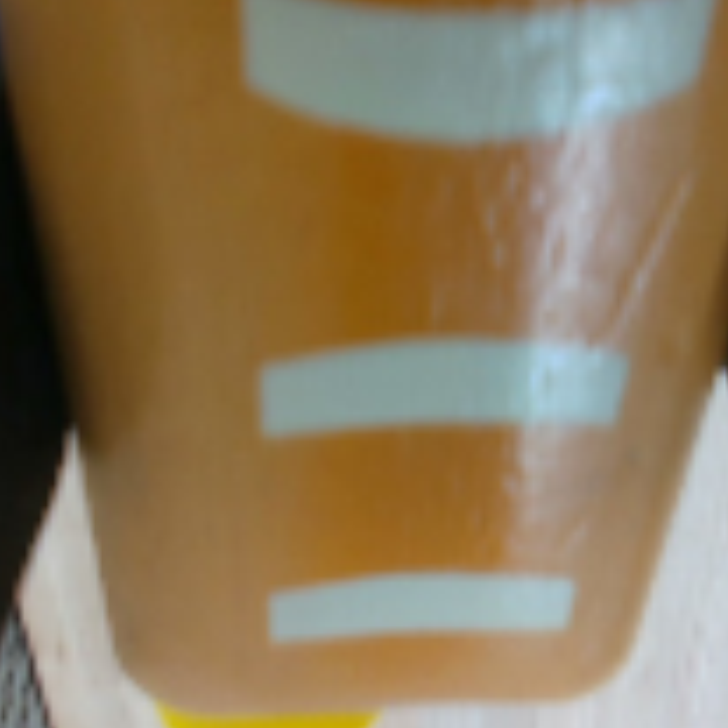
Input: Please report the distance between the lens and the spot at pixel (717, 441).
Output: Estimated at 44.4 cm.
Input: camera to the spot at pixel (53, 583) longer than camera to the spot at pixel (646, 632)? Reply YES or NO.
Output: NO.
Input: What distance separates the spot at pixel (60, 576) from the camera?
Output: The spot at pixel (60, 576) sits about 42.2 cm away.
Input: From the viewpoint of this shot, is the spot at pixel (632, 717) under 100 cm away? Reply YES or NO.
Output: YES.
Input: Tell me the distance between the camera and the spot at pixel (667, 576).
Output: The depth is 48.2 cm.
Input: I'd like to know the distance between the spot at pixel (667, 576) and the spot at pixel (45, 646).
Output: Estimated: 32.7 cm.
